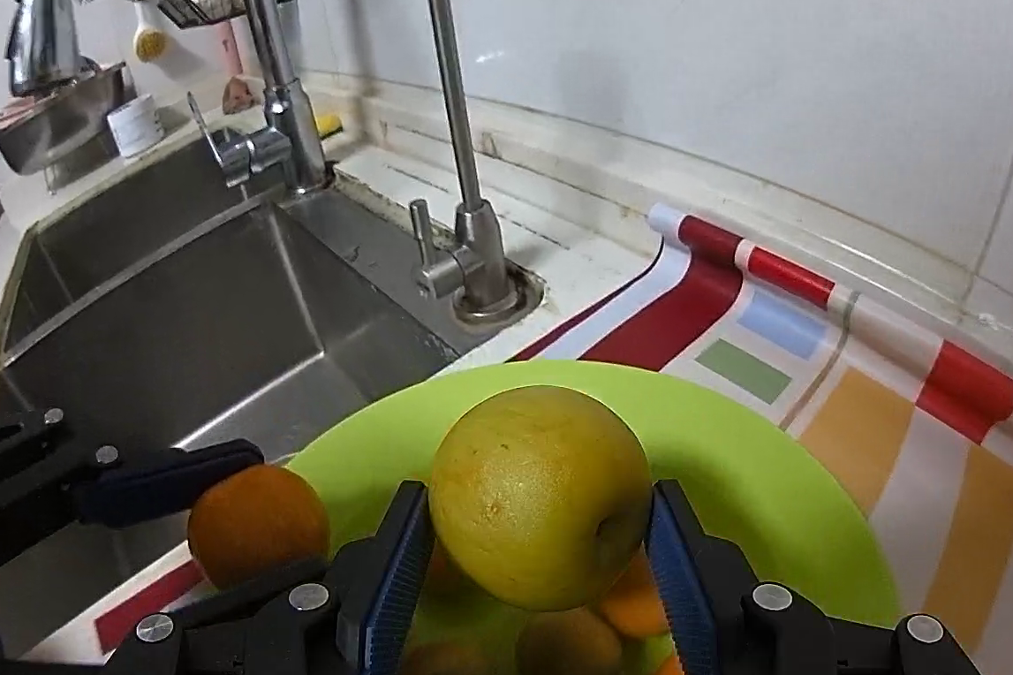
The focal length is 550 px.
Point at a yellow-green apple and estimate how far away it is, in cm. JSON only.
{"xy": [540, 498], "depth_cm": 9.5}
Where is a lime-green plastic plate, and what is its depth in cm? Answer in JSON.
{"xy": [778, 454], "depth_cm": 17.2}
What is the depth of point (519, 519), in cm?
9.4
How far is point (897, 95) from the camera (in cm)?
16.4
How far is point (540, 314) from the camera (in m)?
0.273
